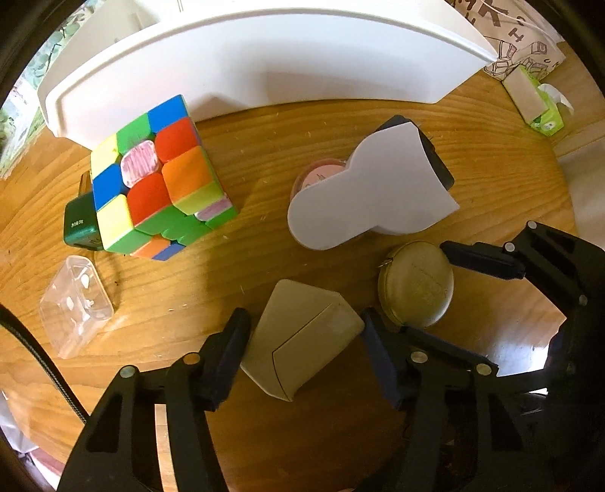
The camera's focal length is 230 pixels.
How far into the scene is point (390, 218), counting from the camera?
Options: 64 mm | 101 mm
101 mm
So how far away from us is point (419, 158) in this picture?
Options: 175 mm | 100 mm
100 mm
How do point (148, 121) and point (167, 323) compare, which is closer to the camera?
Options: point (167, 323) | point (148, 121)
point (148, 121)
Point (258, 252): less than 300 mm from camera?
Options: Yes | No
Yes
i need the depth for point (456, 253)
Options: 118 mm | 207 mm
118 mm
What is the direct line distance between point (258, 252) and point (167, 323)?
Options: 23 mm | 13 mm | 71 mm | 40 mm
71 mm
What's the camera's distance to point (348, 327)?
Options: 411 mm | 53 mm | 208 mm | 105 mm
105 mm
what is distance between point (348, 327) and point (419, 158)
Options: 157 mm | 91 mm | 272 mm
91 mm
